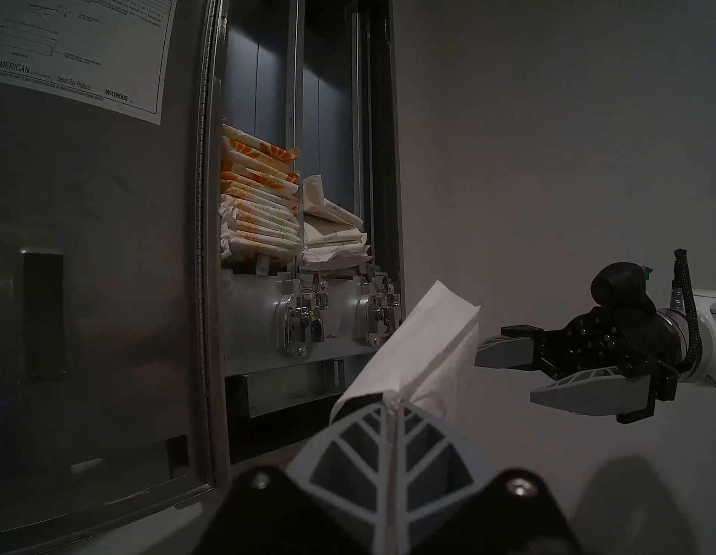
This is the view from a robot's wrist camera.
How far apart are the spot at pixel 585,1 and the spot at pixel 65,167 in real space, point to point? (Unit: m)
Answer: around 0.874 m
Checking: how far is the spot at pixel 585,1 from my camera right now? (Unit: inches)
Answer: around 24.2 in
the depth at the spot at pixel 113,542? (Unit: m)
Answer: around 0.275 m
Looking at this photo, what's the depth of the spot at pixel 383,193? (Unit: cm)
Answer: around 54.4 cm
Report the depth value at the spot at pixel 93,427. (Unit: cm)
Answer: around 24.8 cm
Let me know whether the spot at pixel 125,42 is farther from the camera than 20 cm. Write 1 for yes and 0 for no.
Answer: 1
